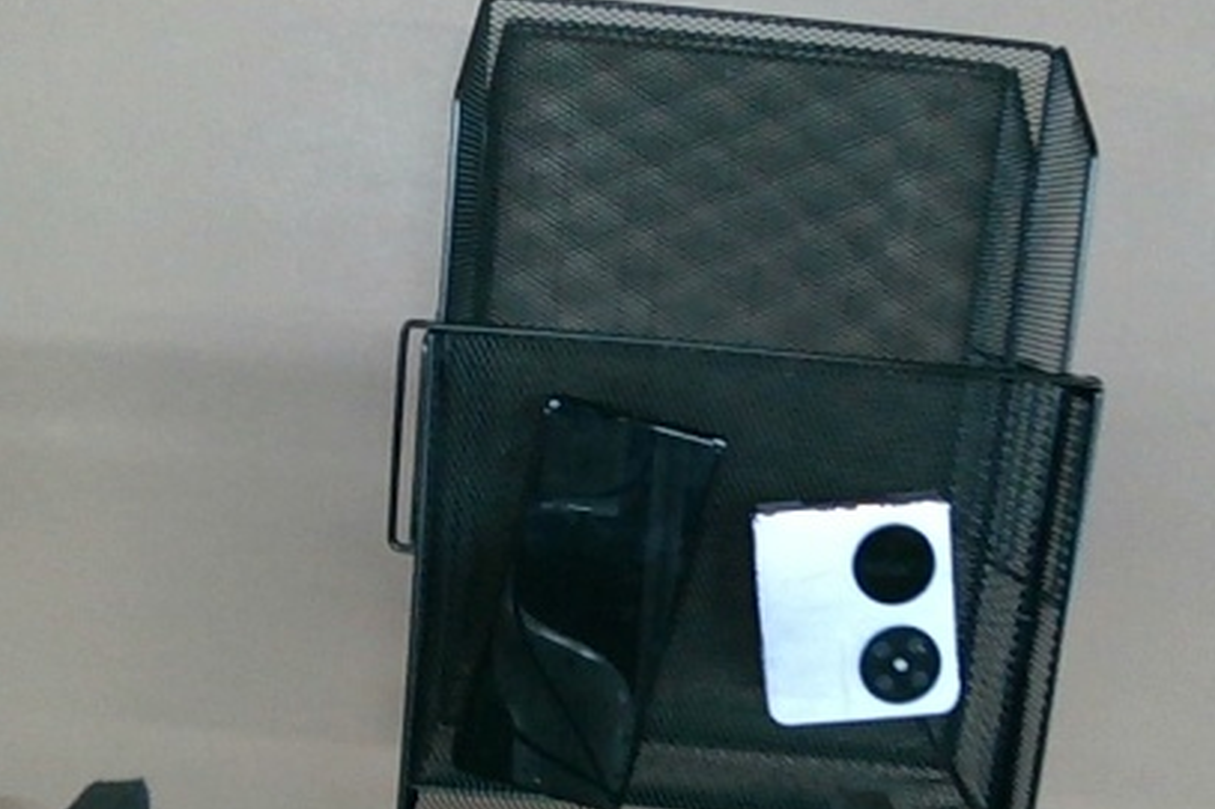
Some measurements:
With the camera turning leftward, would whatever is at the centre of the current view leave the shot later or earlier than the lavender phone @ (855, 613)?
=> later
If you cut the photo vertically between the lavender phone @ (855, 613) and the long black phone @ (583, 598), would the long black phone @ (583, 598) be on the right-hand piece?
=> no
